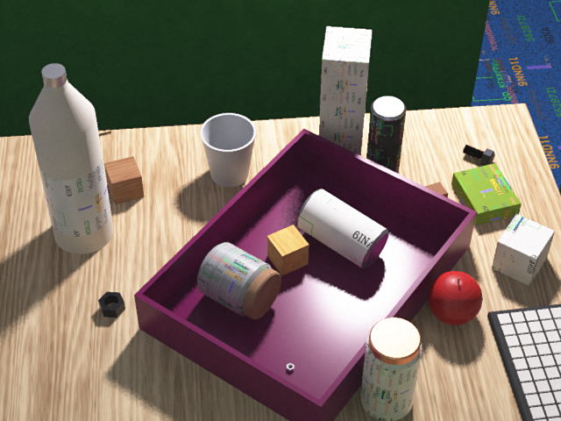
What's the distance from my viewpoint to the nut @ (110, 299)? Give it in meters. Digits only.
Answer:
1.54
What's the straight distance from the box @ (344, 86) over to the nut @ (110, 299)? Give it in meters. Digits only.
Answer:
0.46
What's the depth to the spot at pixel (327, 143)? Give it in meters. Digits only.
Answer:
1.66
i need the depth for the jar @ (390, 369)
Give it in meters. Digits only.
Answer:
1.32
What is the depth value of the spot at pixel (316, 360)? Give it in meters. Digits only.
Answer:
1.48
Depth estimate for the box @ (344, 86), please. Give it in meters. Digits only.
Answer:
1.62
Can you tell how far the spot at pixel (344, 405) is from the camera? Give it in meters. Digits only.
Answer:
1.43
